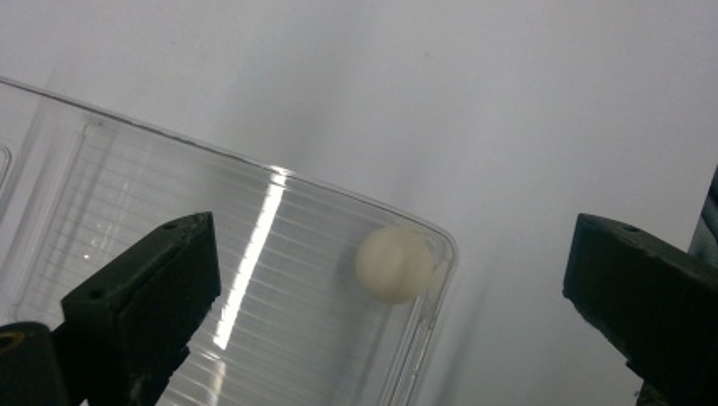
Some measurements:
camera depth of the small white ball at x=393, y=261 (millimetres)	220
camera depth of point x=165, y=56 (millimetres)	256
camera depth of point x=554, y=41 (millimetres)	220
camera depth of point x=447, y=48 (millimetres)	229
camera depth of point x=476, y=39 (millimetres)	227
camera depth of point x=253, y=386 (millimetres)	227
